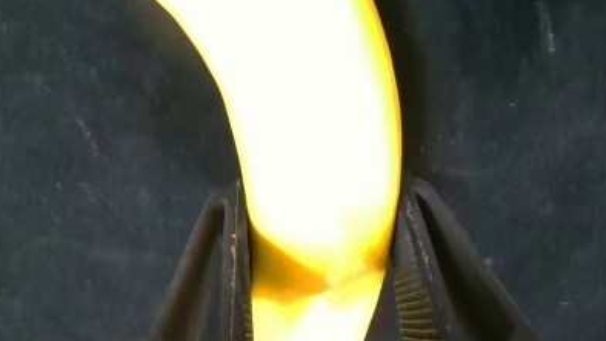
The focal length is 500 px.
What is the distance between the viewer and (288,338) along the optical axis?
0.118 metres

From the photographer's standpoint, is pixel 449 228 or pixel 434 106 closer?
pixel 449 228

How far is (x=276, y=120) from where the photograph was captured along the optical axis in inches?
4.13

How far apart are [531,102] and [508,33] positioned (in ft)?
0.059

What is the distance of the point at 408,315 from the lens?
10.1 centimetres

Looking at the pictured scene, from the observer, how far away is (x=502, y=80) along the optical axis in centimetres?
12.3

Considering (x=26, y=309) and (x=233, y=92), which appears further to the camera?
(x=26, y=309)

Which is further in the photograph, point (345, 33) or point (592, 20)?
point (592, 20)

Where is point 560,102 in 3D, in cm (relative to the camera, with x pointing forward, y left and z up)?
(12.5, -6.2, 1.6)

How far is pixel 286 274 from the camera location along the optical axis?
0.114m

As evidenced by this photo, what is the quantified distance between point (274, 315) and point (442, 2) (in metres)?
0.082

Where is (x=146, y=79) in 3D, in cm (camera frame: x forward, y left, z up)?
(11.7, 3.7, 2.1)

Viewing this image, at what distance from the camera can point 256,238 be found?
0.113 metres

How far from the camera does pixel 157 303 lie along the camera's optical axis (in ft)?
0.452

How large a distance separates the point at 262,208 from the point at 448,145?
5.0 centimetres

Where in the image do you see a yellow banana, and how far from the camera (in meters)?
(308,105), 0.102 meters

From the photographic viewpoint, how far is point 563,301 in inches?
5.71

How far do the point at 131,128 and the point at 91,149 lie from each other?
0.012m
